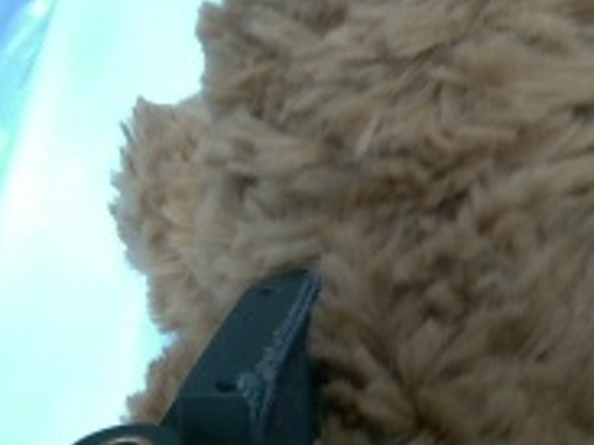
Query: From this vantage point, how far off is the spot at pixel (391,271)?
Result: Roughly 9.7 centimetres from the viewpoint.
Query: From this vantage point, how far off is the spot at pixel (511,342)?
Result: Roughly 9.0 centimetres from the viewpoint.
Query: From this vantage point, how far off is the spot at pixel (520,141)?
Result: Roughly 9.5 centimetres from the viewpoint.
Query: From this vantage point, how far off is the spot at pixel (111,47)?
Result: Roughly 28.5 centimetres from the viewpoint.
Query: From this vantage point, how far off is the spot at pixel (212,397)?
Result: Roughly 7.3 centimetres from the viewpoint.
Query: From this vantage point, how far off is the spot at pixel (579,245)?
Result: Roughly 9.1 centimetres from the viewpoint.
